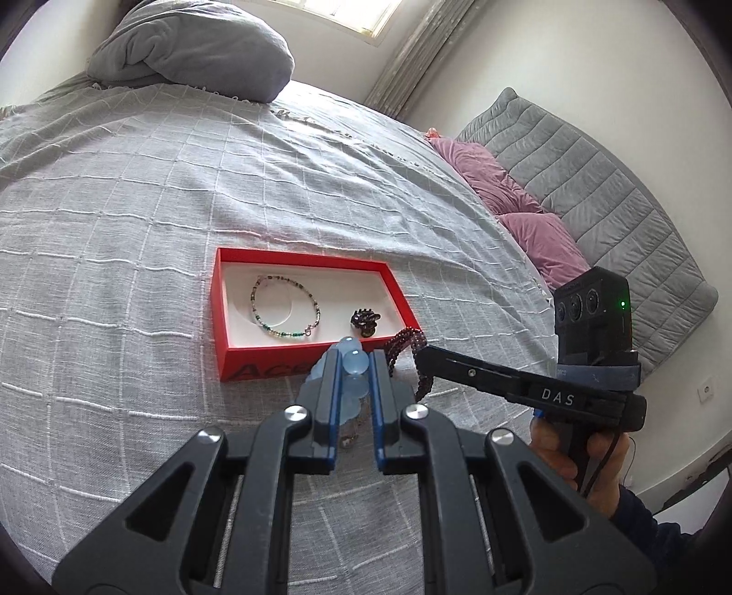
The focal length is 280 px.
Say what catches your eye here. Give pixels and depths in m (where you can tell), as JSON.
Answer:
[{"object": "pale blue bead bracelet", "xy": [354, 365]}, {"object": "bed", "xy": [137, 206], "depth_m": 0.246}]

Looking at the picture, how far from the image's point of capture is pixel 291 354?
192 mm

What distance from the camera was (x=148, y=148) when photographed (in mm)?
307

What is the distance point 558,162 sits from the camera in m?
1.056

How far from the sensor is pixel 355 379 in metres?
0.115

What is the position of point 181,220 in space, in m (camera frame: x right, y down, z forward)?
(-0.198, -0.078, 0.272)

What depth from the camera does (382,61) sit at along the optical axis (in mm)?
1790

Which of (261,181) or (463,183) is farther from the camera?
(463,183)

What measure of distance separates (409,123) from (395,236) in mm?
2311

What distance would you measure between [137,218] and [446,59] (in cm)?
274.5

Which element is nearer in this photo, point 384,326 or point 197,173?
point 384,326

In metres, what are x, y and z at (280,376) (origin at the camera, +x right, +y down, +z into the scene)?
(-0.061, 0.073, 0.222)

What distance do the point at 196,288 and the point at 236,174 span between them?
21.9 cm

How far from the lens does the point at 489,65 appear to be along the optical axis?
147.7 centimetres

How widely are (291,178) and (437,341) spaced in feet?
1.082

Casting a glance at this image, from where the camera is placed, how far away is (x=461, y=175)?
1.173 meters

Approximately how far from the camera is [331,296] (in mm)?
258

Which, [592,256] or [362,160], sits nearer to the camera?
[362,160]
